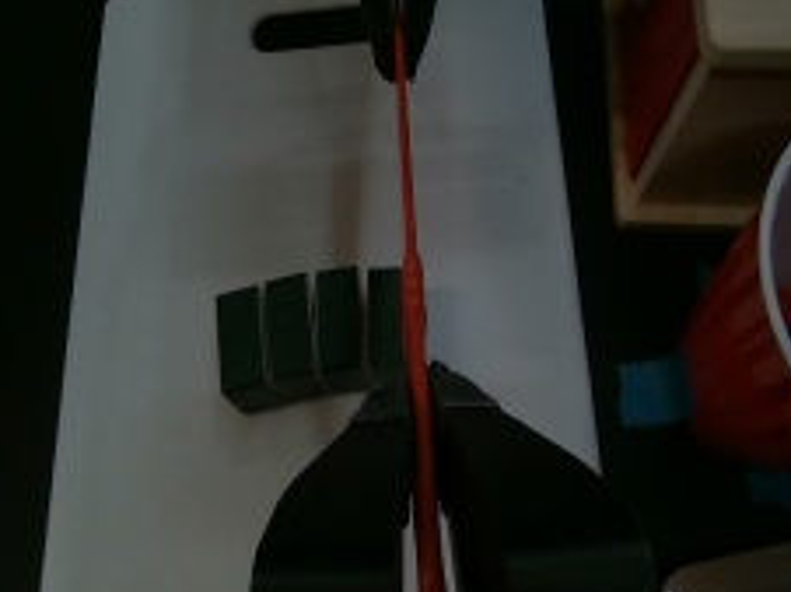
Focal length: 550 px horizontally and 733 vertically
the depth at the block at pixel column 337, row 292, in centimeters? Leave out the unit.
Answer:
26.2
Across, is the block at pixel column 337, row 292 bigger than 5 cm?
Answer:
no
